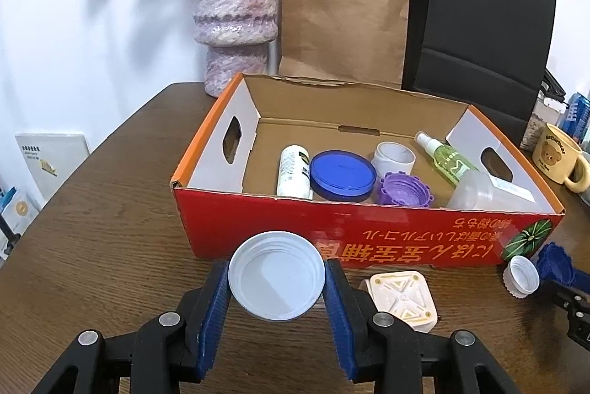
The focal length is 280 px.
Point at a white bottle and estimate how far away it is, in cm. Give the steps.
Position in the image: (294, 173)
Edges: (279, 169), (309, 172)
Apparent span = √((309 − 279)² + (172 − 169)²) = 30 px
Real span ≈ 2.7 cm
Distance = focal length × real span / apparent span = 280 × 2.7 / 30 = 25.2 cm
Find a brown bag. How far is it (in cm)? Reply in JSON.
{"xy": [345, 0], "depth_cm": 34.2}
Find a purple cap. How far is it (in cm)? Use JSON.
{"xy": [398, 188], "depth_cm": 24.1}
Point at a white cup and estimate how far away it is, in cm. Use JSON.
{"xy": [393, 157], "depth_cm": 29.1}
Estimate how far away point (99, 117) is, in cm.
60.7
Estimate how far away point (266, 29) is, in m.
0.36
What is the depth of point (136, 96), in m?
0.56
